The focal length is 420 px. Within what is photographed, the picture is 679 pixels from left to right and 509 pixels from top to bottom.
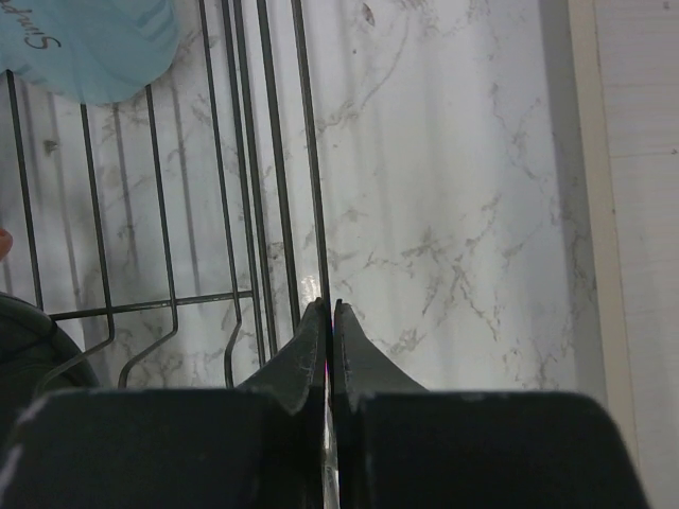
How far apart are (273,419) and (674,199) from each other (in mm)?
253

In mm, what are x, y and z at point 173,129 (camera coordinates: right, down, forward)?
(-89, -68, 224)

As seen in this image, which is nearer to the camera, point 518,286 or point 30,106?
point 30,106

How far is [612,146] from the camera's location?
204 millimetres

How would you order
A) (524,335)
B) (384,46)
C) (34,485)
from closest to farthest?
1. (34,485)
2. (384,46)
3. (524,335)

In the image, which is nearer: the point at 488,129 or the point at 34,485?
the point at 34,485

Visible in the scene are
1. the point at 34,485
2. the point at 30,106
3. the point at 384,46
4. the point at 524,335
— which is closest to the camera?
the point at 34,485

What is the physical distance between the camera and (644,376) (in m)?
0.21

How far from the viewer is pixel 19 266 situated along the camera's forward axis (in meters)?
0.21

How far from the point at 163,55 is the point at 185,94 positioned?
0.04 metres

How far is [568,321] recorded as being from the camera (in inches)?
10.79

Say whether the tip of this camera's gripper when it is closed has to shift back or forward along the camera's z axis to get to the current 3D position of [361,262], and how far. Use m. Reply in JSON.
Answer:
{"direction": "forward", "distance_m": 0.097}

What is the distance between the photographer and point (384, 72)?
0.812ft

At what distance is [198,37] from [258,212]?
0.333 feet

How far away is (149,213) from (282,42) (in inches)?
4.81

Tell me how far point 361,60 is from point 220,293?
158 millimetres

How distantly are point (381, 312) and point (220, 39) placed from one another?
0.591ft

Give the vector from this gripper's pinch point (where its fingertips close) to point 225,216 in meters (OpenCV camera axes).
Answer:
(-0.060, -0.042, 0.081)

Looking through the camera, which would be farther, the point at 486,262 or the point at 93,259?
the point at 486,262

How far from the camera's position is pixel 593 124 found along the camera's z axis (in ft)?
0.69

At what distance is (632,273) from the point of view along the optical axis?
0.21m

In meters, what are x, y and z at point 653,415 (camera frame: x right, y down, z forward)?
(0.162, 0.082, 0.211)

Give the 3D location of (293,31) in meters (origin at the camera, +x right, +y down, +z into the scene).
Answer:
(-0.025, -0.129, 0.237)

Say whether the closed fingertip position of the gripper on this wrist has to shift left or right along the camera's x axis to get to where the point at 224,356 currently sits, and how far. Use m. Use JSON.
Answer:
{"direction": "left", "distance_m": 0.061}

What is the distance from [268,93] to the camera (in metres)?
0.23

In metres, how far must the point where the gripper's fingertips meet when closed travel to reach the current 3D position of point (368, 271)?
0.10

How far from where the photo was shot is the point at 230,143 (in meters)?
0.23
